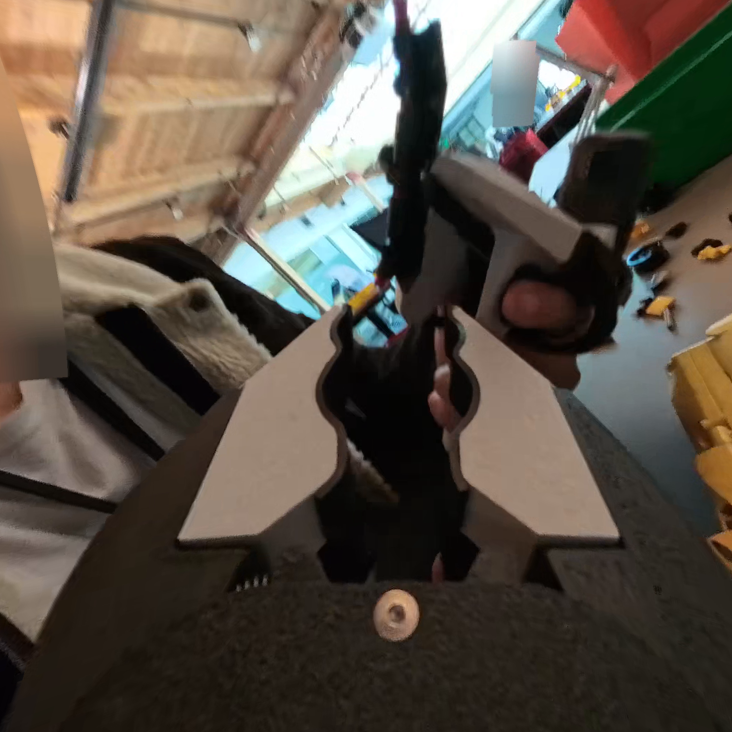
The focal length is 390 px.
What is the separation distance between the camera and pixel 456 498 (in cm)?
27.9

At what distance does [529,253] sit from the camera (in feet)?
0.437

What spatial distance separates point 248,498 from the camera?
0.237 ft

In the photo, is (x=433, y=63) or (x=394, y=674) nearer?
(x=394, y=674)

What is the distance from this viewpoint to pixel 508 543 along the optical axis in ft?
0.212

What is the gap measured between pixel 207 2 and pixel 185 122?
1.096 metres

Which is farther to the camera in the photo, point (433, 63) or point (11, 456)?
point (11, 456)

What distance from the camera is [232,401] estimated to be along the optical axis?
3.72 inches

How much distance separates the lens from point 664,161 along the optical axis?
0.387m

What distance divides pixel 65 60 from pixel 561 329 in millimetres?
4002

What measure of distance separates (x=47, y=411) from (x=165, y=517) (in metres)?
0.279

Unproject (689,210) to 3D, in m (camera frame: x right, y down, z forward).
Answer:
(0.326, -0.157, 0.350)

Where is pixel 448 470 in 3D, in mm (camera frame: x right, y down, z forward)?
(70, 85, 317)

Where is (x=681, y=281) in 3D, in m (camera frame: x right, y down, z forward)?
(0.255, -0.069, 0.283)

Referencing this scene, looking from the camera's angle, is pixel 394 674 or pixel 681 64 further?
pixel 681 64

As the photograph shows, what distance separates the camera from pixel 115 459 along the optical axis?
0.293m

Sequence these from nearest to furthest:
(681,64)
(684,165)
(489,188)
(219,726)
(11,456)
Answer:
(219,726), (489,188), (11,456), (684,165), (681,64)

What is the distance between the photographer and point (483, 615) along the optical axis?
5.0cm

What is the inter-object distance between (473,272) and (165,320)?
0.244 meters

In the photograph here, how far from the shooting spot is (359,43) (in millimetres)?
3918

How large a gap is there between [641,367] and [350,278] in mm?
4866

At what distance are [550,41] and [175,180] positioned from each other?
191.11 inches

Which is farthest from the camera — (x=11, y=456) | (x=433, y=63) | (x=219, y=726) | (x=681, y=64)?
(x=681, y=64)
